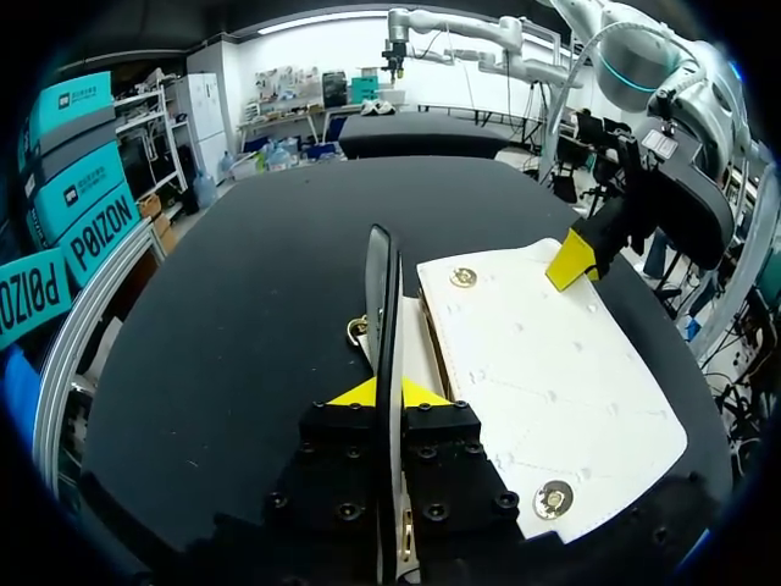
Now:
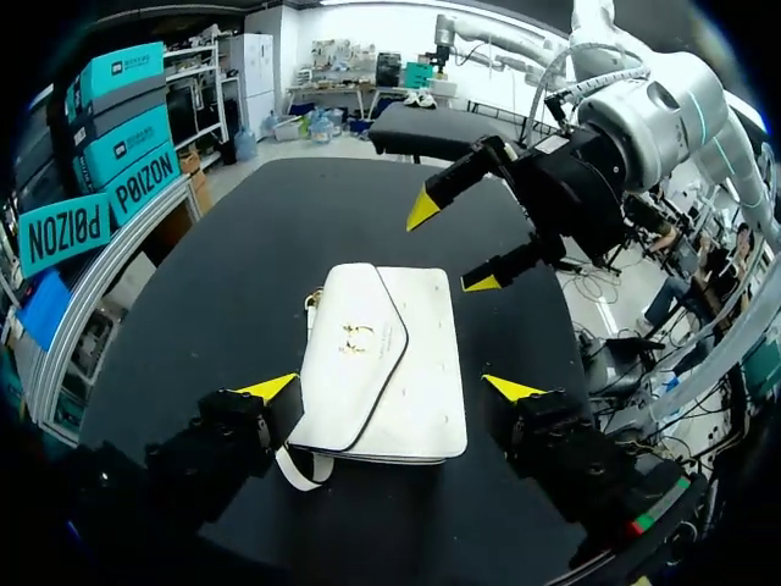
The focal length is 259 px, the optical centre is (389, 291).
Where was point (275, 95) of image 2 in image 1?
[226, 135]
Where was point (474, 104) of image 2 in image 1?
[424, 107]
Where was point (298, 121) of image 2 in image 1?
[254, 157]
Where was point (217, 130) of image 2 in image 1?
[175, 179]
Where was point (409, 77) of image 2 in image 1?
[356, 93]
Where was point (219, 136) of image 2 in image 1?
[177, 185]
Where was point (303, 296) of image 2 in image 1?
[341, 323]
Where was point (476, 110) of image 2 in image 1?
[428, 112]
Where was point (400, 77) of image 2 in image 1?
[348, 94]
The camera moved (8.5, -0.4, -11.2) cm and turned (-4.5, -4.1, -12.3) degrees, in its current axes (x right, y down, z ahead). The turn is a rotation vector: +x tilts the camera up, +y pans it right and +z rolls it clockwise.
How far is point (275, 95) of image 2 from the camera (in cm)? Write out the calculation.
Same point in image 1: (226, 135)
Lens distortion: too large to triangulate
Depth ≈ 297.8 cm
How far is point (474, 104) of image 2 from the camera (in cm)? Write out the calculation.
Same point in image 1: (424, 107)
Lens distortion: too large to triangulate
Depth ≈ 314.6 cm
